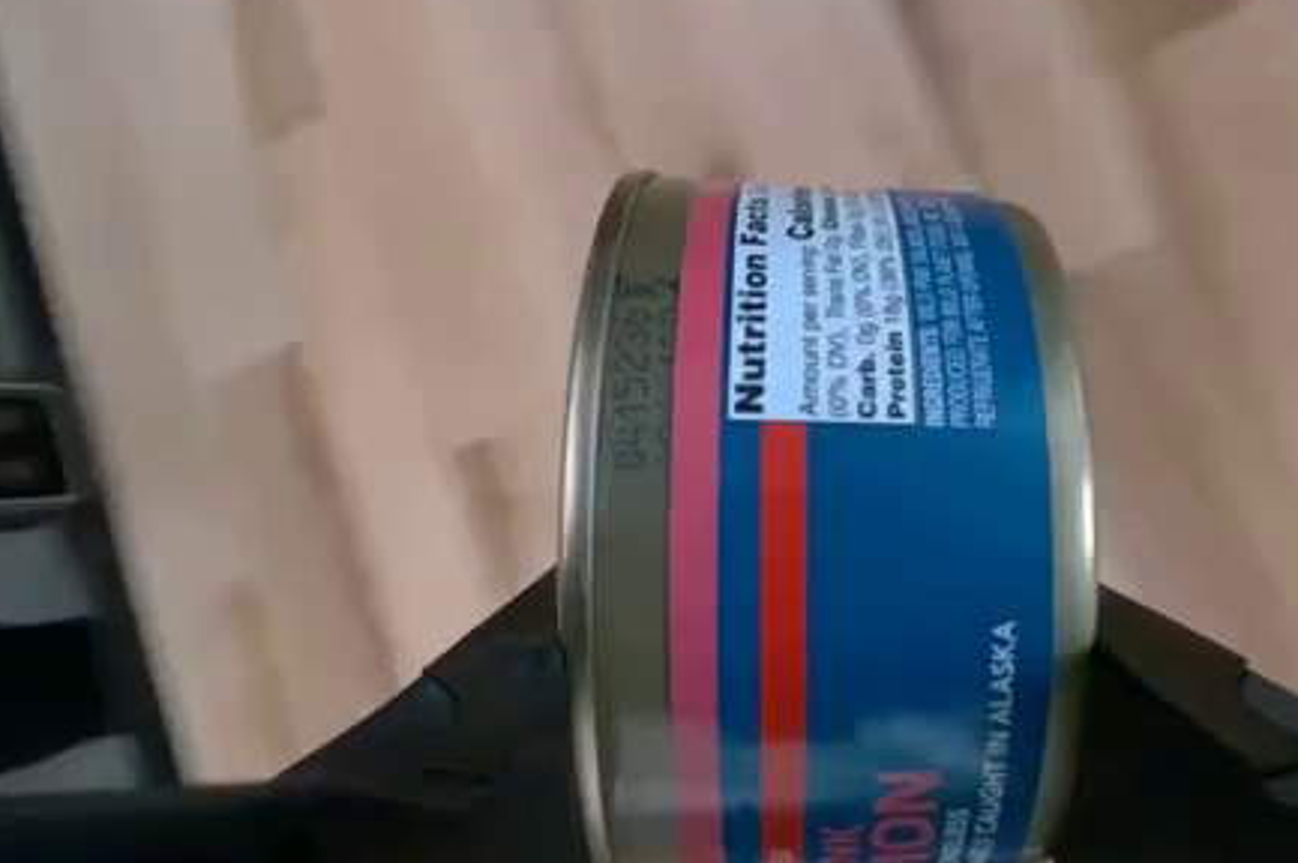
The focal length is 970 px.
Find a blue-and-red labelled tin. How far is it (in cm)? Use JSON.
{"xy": [825, 591], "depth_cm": 8.0}
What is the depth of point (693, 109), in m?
0.301
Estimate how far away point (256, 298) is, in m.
0.338
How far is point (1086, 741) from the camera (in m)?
0.082
